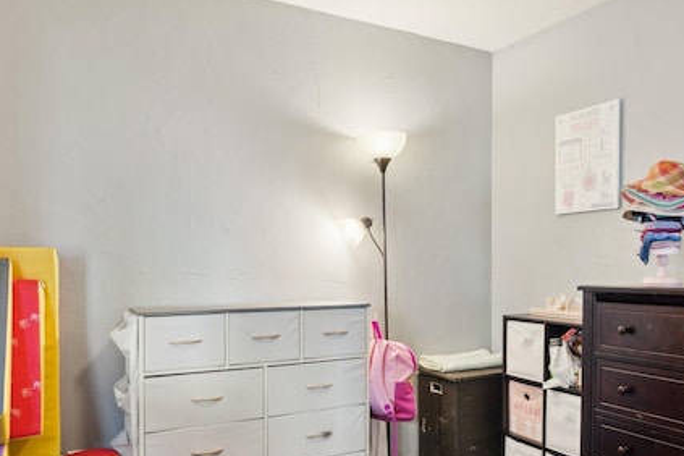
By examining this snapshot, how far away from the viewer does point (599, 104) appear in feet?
9.74

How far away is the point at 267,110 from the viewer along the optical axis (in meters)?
3.17

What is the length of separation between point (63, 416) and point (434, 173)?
7.04ft

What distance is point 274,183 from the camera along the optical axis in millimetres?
3163

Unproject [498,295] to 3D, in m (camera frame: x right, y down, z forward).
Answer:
(0.92, 0.39, 3.64)

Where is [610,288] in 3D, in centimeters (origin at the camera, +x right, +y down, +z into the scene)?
(99, 22, 225)

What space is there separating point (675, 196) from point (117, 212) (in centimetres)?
229

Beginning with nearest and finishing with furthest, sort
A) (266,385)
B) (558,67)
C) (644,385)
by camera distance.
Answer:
(644,385)
(266,385)
(558,67)

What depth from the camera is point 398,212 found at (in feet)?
11.4

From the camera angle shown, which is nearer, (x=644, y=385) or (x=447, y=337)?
(x=644, y=385)

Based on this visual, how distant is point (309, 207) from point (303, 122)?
1.41ft

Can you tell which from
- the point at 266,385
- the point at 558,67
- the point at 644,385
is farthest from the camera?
the point at 558,67

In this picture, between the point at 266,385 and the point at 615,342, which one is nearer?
the point at 615,342

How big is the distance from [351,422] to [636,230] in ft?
5.01

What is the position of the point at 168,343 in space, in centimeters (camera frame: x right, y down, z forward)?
(-66, 45, 251)

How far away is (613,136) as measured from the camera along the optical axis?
9.44 feet

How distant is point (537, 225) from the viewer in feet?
11.0

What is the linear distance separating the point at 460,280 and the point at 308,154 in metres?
1.14

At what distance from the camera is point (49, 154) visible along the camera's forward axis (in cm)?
276

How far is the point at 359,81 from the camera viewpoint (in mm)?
3384

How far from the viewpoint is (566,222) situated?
314 cm

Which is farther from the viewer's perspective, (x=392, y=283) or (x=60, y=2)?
(x=392, y=283)

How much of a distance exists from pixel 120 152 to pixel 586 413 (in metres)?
2.22
